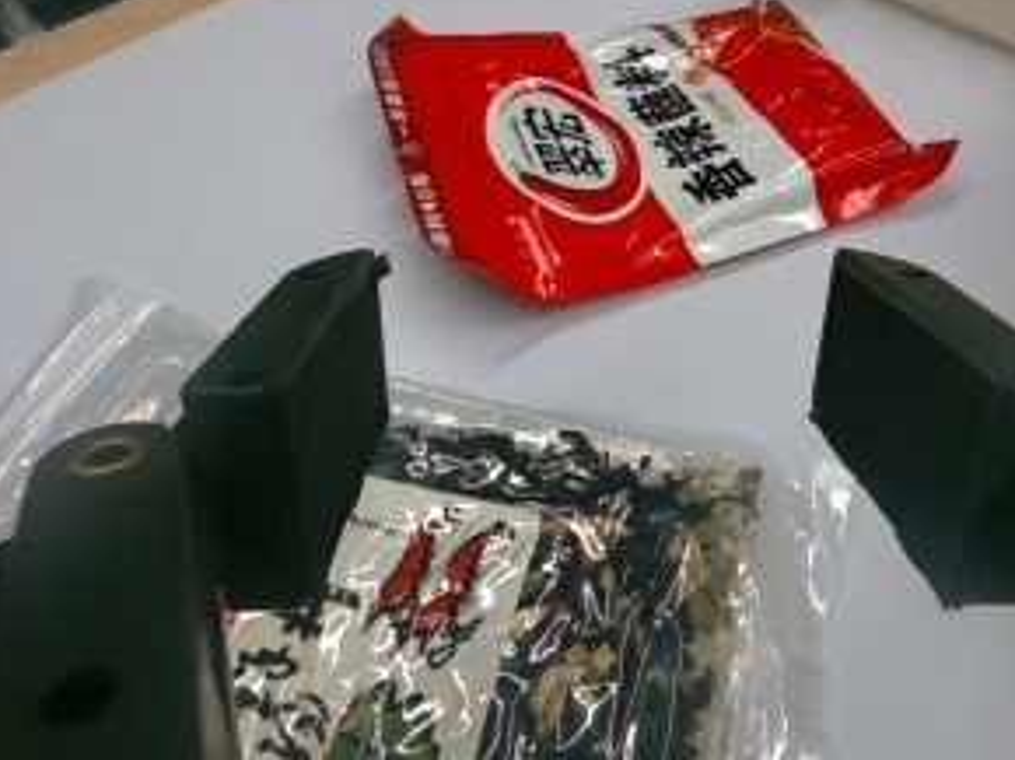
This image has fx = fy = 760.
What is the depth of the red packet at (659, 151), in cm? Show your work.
Actual size: about 20.4 cm
Endpoints: (402, 164), (909, 140)
Size in the image = sqrt((909 - 402)^2 + (164 - 140)^2) = 508 px
Depth = focal length * actual size / size in the image = 760 * 20.4 / 508 = 30.5 cm
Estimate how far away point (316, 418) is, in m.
0.083
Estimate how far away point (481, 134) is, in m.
0.315
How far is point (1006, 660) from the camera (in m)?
0.213
